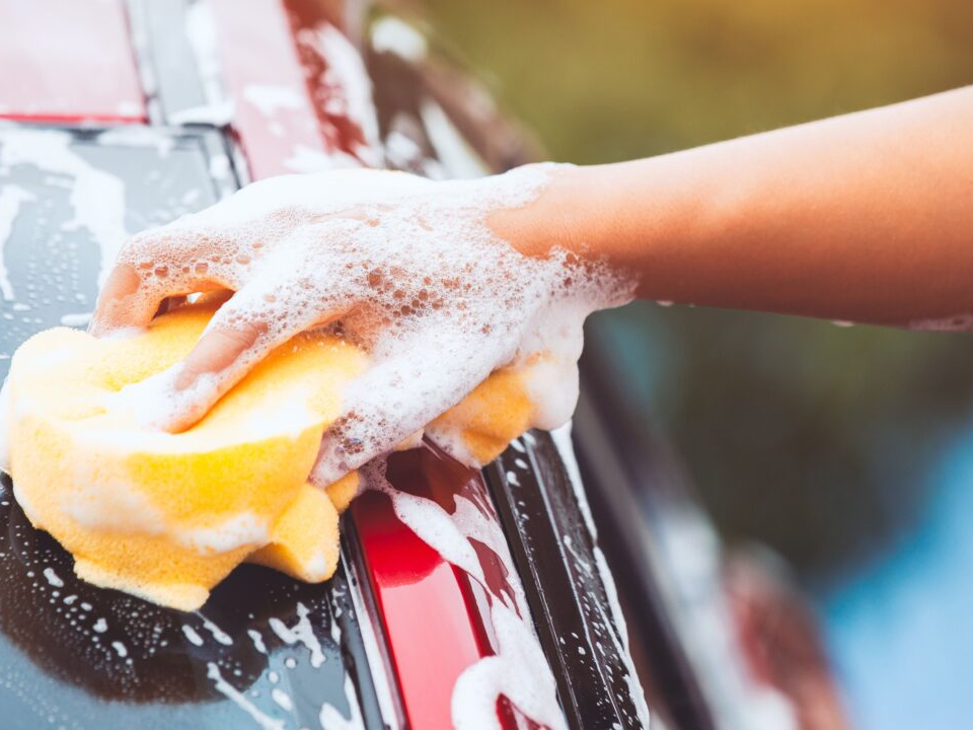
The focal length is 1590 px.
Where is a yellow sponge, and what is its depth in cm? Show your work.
Pixel: (199, 468)
Endpoints: (6, 464), (527, 425)
Span in pixels = √((527 − 6)² + (464 − 425)²) = 522 px
True span ≈ 17.5 cm
Distance from the camera = focal length × true span ÷ span in pixels = 1590 × 17.5 ÷ 522 = 53.3 cm
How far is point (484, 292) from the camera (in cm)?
59.1
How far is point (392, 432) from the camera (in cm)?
56.6
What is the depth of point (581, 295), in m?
0.616
